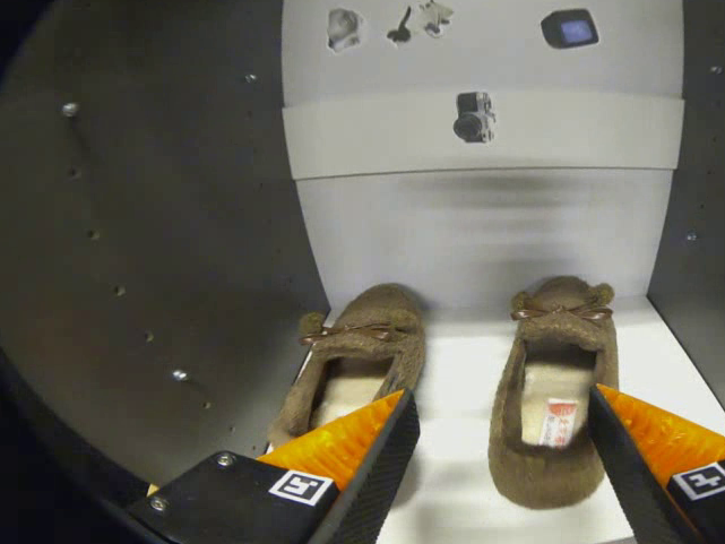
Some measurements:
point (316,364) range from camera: 23.8 cm.
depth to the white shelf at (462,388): 26.7 cm.
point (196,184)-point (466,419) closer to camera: Point (196,184).
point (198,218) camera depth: 21.3 cm.
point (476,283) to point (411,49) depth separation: 9.9 cm.
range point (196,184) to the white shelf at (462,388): 24.6 cm.
